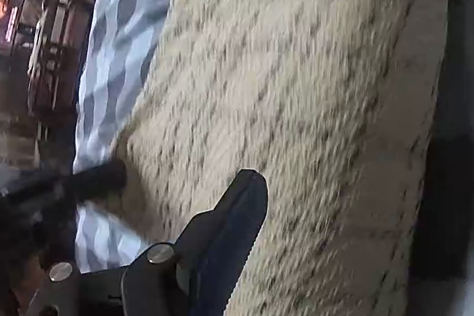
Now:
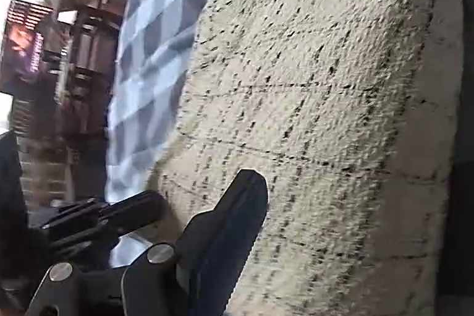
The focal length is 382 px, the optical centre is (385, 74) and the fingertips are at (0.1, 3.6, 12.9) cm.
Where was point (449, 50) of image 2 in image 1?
[434, 19]
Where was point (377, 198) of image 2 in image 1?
[353, 168]
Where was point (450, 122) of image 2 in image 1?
[432, 92]
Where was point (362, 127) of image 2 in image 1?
[342, 91]
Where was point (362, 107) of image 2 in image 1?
[342, 71]
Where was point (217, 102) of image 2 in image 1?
[189, 66]
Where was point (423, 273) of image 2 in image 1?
[397, 252]
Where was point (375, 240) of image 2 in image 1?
[349, 212]
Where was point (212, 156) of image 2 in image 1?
[181, 122]
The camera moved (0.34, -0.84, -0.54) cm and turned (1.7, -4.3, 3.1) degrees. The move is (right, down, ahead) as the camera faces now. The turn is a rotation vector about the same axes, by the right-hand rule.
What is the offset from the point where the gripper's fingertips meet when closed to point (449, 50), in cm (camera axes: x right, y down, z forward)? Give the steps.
Same point in image 1: (434, 19)
Lens distortion: small
With the camera's turn undone = (434, 19) rotated by (-1.7, 4.3, -3.1) degrees = (460, 27)
Disparity in y = 27 - 50 = -23 px
Pixels from centre = 27 - 74 = -47 px
Depth = (focal length × move down - pixels from centre × move ahead) / disparity = (382 × (-0.84) - (-47) × (-0.54)) / (-23) = (-320.88 - 25.38) / (-23) = -346.26 / (-23) = 15.1 cm
Right of the camera = (x - centre x) × depth / focal length = (449 - 385) × 15.1 / 382 = 2.5 cm
Down from the camera = (y - centre y) × depth / focal length = (50 - 74) × 15.1 / 382 = -0.9 cm
From the fingertips = (right, down, depth) - fingertips = (2.5, -0.9, 15.1) - (0.1, 3.6, 12.9) = (2.4, -4.5, 2.2) cm
Between the fingers? no
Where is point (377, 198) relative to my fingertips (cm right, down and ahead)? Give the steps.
Same point in image 1: (353, 168)
Lens distortion: too large to triangulate
Estimated depth ≈ 13.1 cm
Right of the camera = (x - centre x) × depth / focal length = (377 - 385) × 13.1 / 382 = -0.3 cm
Down from the camera = (y - centre y) × depth / focal length = (198 - 74) × 13.1 / 382 = 4.3 cm
From the fingertips = (right, down, depth) - fingertips = (-0.3, 4.3, 13.1) - (0.1, 3.6, 12.9) = (-0.4, 0.7, 0.2) cm
Between the fingers? yes
